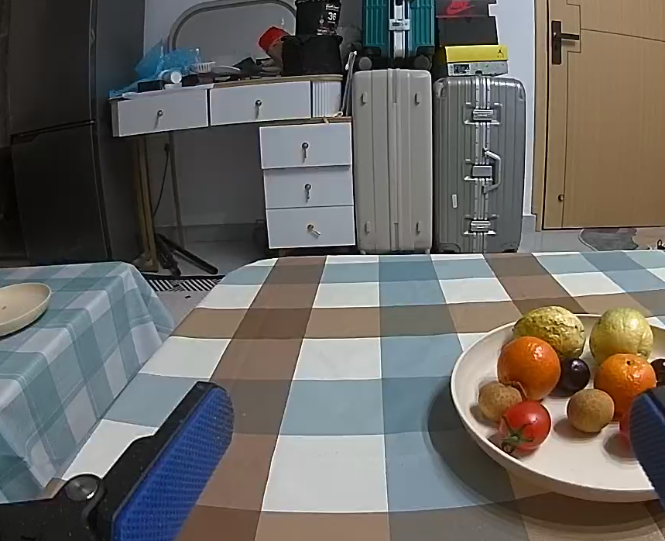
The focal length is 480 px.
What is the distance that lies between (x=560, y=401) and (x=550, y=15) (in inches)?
89.30

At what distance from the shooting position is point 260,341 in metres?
0.411

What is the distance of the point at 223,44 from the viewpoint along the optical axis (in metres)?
2.033

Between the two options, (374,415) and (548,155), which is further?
(548,155)

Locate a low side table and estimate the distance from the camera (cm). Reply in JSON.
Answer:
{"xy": [56, 352], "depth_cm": 60.4}

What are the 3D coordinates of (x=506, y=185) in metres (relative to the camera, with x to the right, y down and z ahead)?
(0.654, -0.323, 1.700)

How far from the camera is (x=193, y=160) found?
7.366 feet

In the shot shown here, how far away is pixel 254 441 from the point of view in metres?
0.283

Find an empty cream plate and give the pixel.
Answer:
[7,309]

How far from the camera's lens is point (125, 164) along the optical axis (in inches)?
77.76

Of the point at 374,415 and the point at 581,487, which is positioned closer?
the point at 581,487

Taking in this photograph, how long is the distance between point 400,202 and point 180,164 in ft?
3.802

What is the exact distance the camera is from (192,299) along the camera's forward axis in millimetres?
1716

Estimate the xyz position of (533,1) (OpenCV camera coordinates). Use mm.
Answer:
(918, -1305, 1886)

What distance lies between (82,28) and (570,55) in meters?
2.254

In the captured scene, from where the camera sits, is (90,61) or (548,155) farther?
(548,155)

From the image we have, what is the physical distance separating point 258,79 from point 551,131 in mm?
1422

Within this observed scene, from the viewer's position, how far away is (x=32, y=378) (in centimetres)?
53.5

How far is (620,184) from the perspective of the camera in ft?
7.050
